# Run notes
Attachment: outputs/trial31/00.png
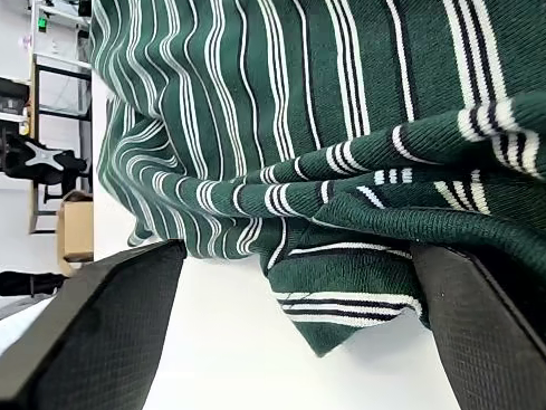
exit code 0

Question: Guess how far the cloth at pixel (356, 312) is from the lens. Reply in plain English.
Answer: 3.7 inches from the camera.

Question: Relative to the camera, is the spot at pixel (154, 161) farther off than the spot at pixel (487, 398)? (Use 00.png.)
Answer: Yes.

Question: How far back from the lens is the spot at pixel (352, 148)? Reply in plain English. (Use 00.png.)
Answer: 3.9 inches or so.

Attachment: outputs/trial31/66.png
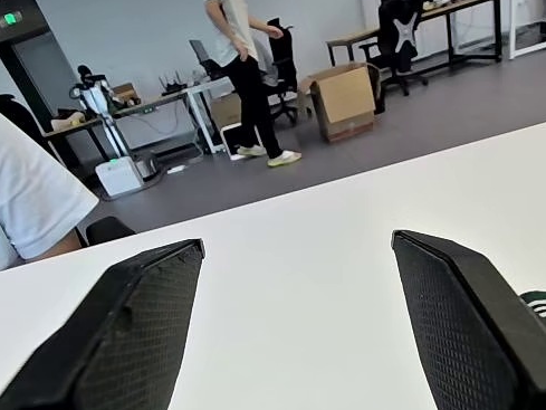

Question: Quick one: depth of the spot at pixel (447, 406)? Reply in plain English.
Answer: The depth is 2.6 inches.

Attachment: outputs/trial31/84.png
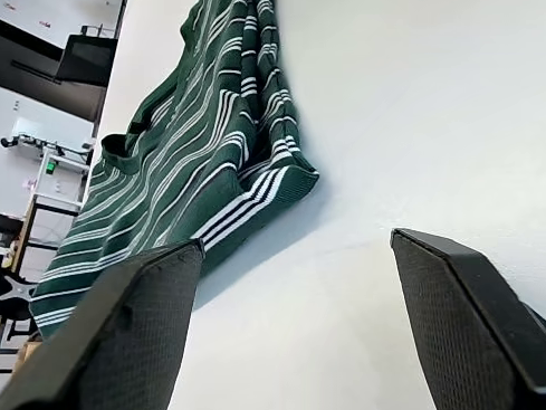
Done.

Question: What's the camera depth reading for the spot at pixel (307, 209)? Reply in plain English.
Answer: It's 6.0 inches away.

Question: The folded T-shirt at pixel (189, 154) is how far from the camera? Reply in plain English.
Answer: About 9.9 inches from the camera.

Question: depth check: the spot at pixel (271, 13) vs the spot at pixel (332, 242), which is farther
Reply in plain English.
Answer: The spot at pixel (271, 13), by depth.

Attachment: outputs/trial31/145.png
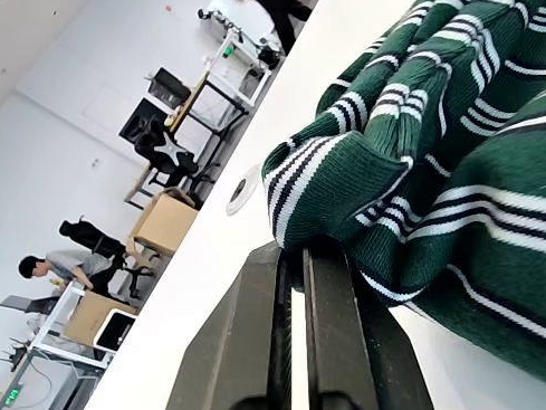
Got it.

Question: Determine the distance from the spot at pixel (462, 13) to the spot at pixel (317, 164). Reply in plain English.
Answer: Straight line: 3.7 inches.

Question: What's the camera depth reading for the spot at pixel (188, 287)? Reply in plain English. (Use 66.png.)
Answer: Roughly 3.6 inches from the viewpoint.

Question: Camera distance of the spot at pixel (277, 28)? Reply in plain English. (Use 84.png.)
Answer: Its depth is about 9.0 inches.

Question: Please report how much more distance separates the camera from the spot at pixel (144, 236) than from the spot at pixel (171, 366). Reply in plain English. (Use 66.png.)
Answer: It's 17.3 inches farther away.

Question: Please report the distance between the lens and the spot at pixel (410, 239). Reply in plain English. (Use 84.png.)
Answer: Maybe 3.5 inches.

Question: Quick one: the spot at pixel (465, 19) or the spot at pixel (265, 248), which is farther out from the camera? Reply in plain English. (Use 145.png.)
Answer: Farther: the spot at pixel (465, 19)

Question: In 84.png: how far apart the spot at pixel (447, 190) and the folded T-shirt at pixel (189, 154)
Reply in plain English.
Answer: Looks like 7.4 inches.

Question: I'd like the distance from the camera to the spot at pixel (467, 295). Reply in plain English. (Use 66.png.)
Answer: The camera is 2.4 inches from the spot at pixel (467, 295).

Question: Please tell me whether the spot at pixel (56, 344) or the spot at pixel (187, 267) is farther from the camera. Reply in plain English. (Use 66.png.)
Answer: Probably the spot at pixel (187, 267).

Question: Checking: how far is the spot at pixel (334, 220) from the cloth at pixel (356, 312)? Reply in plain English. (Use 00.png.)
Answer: That's roughly 1.1 inches.

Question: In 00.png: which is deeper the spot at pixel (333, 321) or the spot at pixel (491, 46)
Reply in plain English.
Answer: The spot at pixel (333, 321), it's more distant.

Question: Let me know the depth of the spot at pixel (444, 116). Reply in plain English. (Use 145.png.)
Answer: Looks like 4.2 inches.

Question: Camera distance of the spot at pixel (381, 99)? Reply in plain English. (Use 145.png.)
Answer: Depth: 3.7 inches.

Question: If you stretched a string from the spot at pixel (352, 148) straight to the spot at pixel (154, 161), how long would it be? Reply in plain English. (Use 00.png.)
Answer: ~6.6 inches

